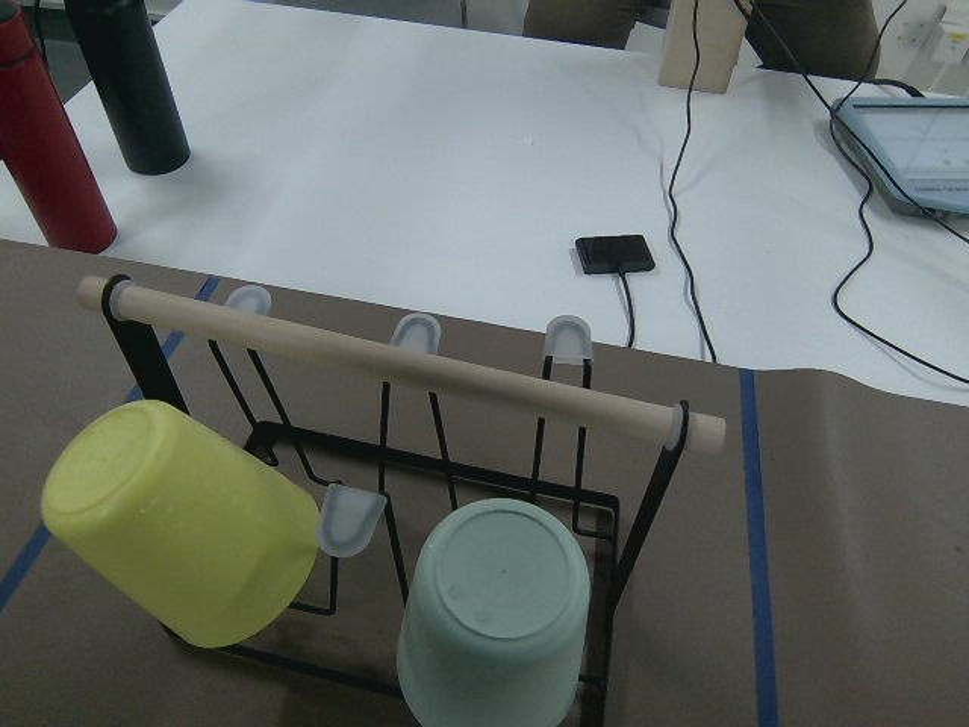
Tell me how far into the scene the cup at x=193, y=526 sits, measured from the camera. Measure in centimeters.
Somewhere near 24.7 centimeters.

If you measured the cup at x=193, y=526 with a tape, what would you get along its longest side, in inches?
4.0 inches, roughly.

